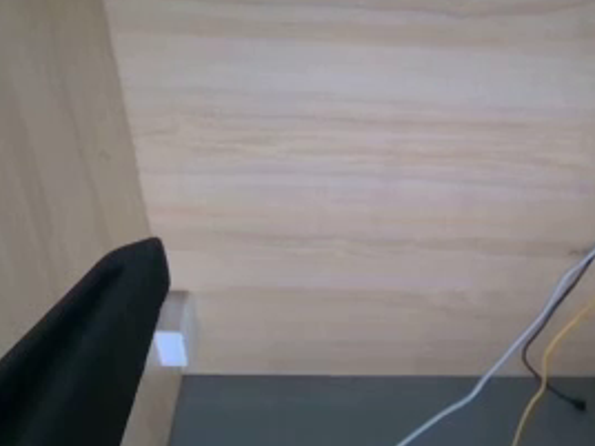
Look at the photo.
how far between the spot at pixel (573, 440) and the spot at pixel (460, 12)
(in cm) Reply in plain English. The direct distance between the spot at pixel (573, 440) and the spot at pixel (460, 12) works out to 69.6 cm.
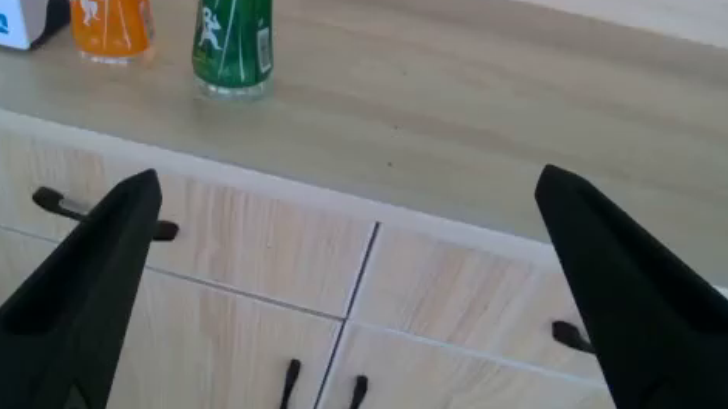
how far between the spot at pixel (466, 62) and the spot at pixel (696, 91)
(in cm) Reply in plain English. The direct distance between the spot at pixel (466, 62) and the spot at pixel (696, 91) works out to 29.2 cm.
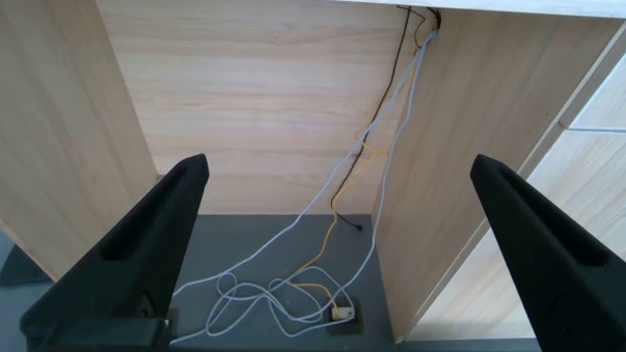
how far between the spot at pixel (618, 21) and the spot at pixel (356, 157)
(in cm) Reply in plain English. The direct distance between the spot at pixel (618, 21) and the spot at pixel (356, 157) works out to 73.0 cm.
